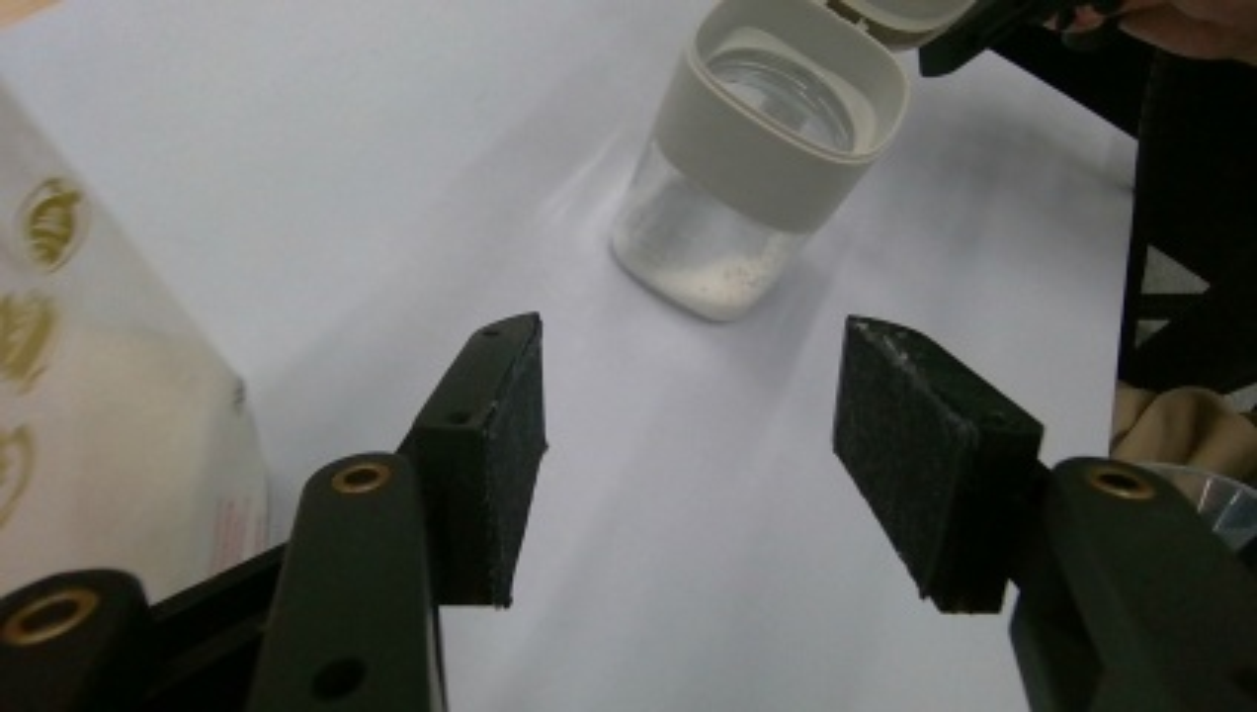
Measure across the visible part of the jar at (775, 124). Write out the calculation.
Actual span ≈ 6.6 cm
Opposite edges: (678, 68), (860, 173)
Span in the image = sqrt((860 - 678)^2 + (173 - 68)^2) = 210 px
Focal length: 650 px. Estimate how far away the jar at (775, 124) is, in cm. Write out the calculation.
Depth = focal length * actual span / span in the image = 650 * 6.6 / 210 = 20.4 cm
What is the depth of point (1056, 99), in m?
0.437
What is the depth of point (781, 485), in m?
0.256
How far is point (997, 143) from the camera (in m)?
0.397
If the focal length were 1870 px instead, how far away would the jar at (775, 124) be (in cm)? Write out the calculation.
Depth = focal length * actual span / span in the image = 1870 * 6.6 / 210 = 58.8 cm
